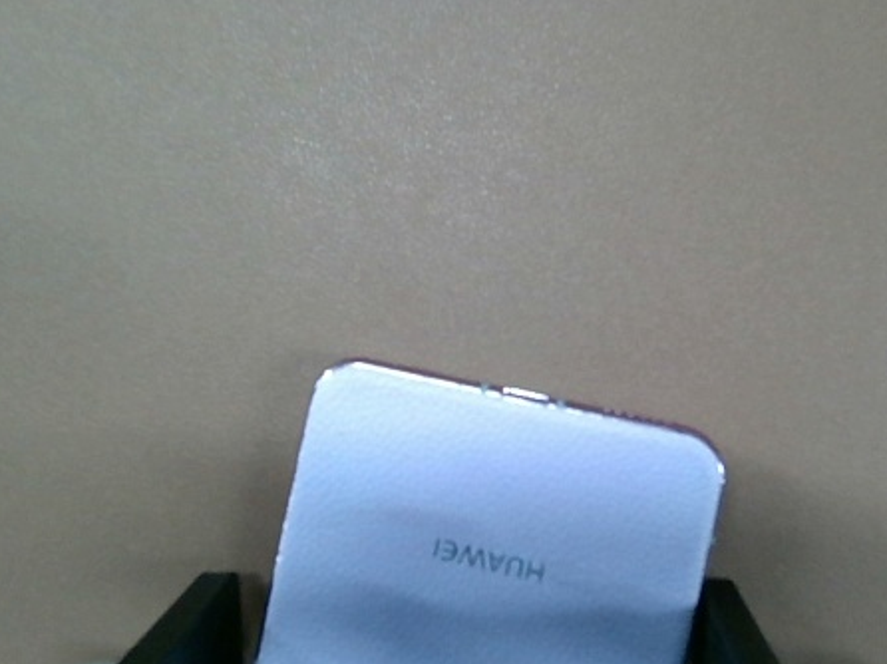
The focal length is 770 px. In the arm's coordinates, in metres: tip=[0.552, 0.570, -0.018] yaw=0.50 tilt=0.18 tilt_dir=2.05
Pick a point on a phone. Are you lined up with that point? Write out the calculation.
Phone: at (490, 561)
Spot straight below the gripper: (473, 597)
Gap right in the picture ≈ 0.005 m
Gap up in the picture ≈ 0.015 m
Picture right, in the arm's axes = (cos(yaw), sin(yaw)) = (cos(0.50), sin(0.50)) = (0.878, 0.479)
Picture up, in the arm's axes = (-sin(yaw), cos(yaw)) = (-0.479, 0.878)
Move = gap right · picture right + gap up · picture up = 0.005 · (0.878, 0.479) + 0.015 · (-0.479, 0.878) = (-0.003, 0.016) m
New position = tip + move = (0.552, 0.570) + (-0.003, 0.016) = (0.549, 0.586) m
Length of the move = √((-0.003)² + 0.016²) = 0.016 m
Lined up (within 0.02 m)? 0.016 < 0.02, so yes
